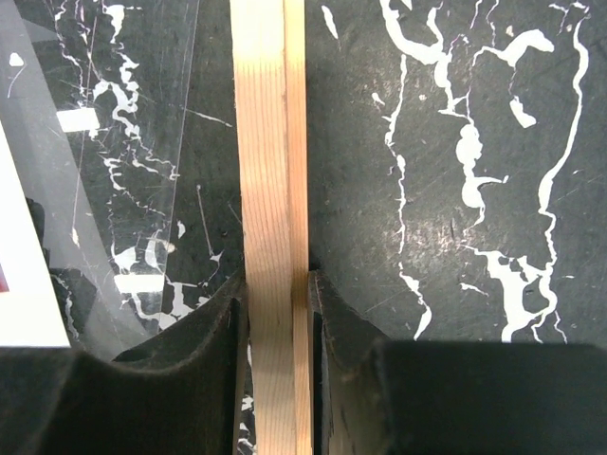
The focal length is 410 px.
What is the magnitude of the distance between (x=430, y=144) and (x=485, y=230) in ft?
0.123

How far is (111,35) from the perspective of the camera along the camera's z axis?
5.11 inches

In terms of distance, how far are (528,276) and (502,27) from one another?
0.282 feet

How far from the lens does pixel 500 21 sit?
0.419 feet

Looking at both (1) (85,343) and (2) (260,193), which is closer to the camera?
(2) (260,193)

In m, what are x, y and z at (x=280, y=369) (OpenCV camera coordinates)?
(-0.008, 0.048, 0.140)

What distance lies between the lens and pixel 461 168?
0.460ft

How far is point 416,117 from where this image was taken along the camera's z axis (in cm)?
13.6

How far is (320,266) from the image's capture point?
15.1cm

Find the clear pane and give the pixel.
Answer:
[125, 143]

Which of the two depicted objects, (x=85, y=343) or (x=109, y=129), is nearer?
(x=109, y=129)

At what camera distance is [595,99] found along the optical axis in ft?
0.438

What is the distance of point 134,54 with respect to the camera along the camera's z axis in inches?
5.17

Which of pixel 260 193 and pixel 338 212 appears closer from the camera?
pixel 260 193

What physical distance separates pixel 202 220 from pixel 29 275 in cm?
6.8

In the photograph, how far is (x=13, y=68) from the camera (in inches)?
5.22

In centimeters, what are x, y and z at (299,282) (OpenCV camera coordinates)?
(-0.1, 1.9, 14.0)

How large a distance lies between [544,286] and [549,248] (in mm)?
15
